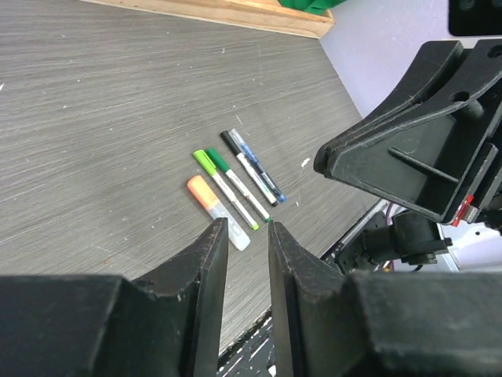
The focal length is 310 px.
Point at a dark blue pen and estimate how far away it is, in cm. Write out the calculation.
Position in the image: (234, 133)
Opposite edges: (231, 130), (284, 201)
Apparent size = sqrt((284 - 231)^2 + (201 - 130)^2) = 89 px
Actual size: about 14.1 cm
Distance = focal length * actual size / apparent size = 310 * 14.1 / 89 = 49.1 cm
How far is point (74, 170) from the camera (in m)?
0.34
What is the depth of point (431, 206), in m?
0.17
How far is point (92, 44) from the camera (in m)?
0.40
